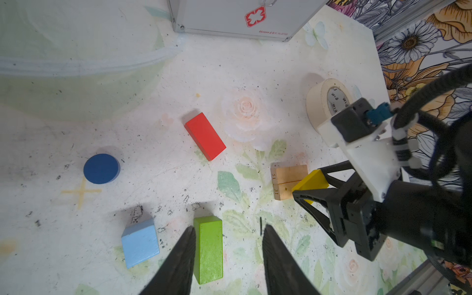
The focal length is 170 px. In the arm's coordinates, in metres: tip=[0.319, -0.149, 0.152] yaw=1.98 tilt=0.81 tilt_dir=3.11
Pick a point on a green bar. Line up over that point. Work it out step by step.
Green bar: pixel (208, 248)
Going straight down, the gripper lands at: (183, 209)
Gap right in the image ~ 0.026 m
Gap up in the image ~ -0.040 m
Image right, in the arm's axes = (cos(yaw), sin(yaw)) = (cos(1.98), sin(1.98)) = (-0.398, 0.917)
Image up, in the arm's axes = (-sin(yaw), cos(yaw)) = (-0.917, -0.398)
Move = gap right * image right + gap up * image up = 0.026 * (-0.398, 0.917) + (-0.040) * (-0.917, -0.398) = (0.026, 0.040) m
Goal = tip + move = (0.319, -0.149) + (0.026, 0.040) = (0.345, -0.109) m
Distance to move = sqrt(0.026**2 + 0.040**2) = 0.048 m
Lined up before moving (within 0.02 m)? 0.048 >= 0.02, so no
